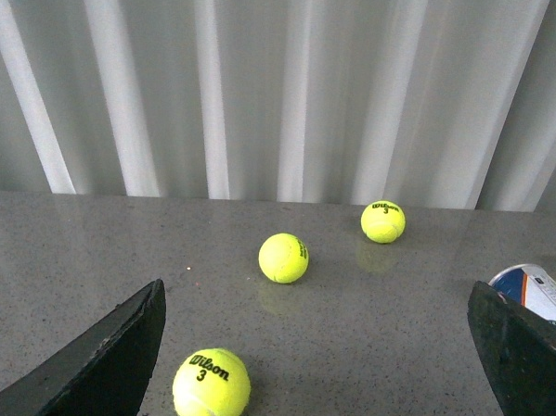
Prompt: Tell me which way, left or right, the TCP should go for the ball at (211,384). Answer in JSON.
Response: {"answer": "left"}

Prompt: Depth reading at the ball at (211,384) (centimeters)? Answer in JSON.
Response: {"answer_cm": 30.4}

